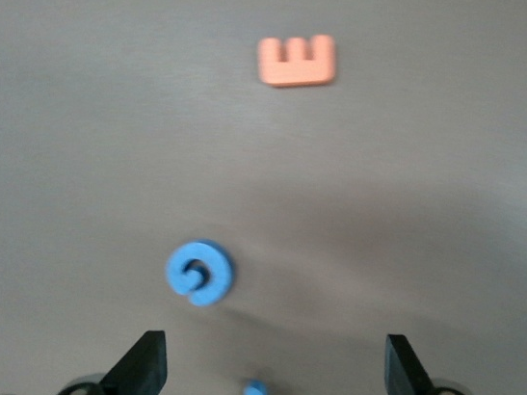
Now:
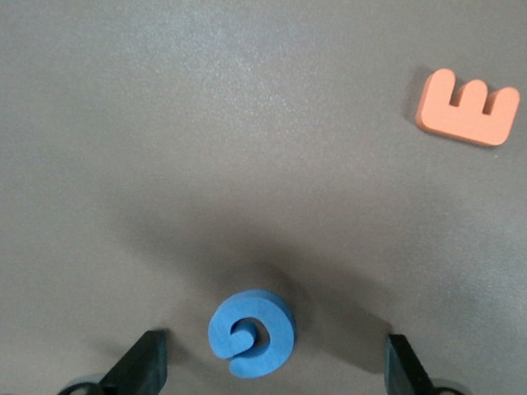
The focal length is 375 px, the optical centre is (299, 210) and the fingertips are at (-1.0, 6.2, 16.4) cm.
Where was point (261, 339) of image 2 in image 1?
[208, 274]
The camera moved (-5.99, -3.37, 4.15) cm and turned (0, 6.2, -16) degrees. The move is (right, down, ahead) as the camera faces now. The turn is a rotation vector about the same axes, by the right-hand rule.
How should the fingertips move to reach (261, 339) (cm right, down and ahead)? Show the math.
Same point in image 1: (208, 274)
Lens distortion: small
With the camera's turn undone = (208, 274) rotated by (0, -6.2, 16) degrees = (149, 242)
Disparity in x = 149 - 261 = -112 px
Pixels from centre = 149 - 299 = -150 px
Depth = (focal length × move right - pixels from centre × move ahead) / disparity = (375 × (-5.99) - (-150) × 4.15) / (-112) = (-2246.25 - (-622.5)) / (-112) = -1623.75 / (-112) = 14.5 cm
Right of the camera = (x - centre x) × depth / focal length = (261 - 299) × 14.5 / 375 = -1.5 cm
Down from the camera = (y - centre y) × depth / focal length = (339 - 210) × 14.5 / 375 = 5.0 cm
From the fingertips = (right, down, depth) - fingertips = (-1.5, 5.0, 14.5) - (-1.0, 6.2, 16.4) = (-0.5, -1.2, -1.9) cm
Would closing now pinch that exact spot? maybe
